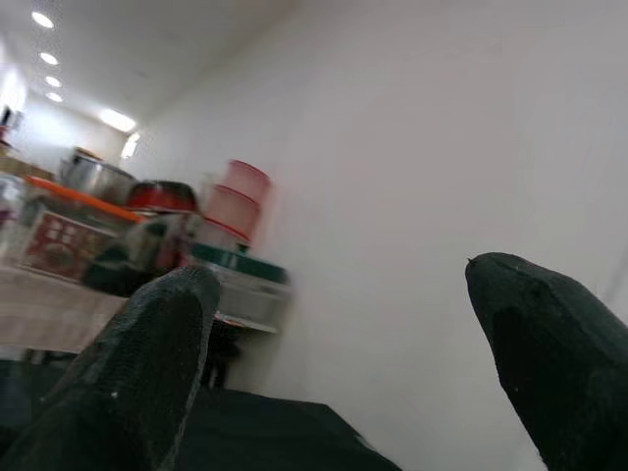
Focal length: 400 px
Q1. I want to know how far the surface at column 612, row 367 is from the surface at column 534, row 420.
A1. I'd say 2.0 cm.

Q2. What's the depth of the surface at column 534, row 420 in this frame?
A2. The surface at column 534, row 420 sits about 7.4 cm away.

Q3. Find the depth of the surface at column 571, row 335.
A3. It's 6.6 cm away.

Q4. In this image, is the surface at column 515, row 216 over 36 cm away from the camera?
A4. Yep

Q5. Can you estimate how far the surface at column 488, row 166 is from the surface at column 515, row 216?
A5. Somewhere around 12.5 cm.

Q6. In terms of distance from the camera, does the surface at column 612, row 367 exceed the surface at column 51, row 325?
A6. Nope

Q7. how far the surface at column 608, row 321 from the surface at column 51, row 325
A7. 137.3 cm

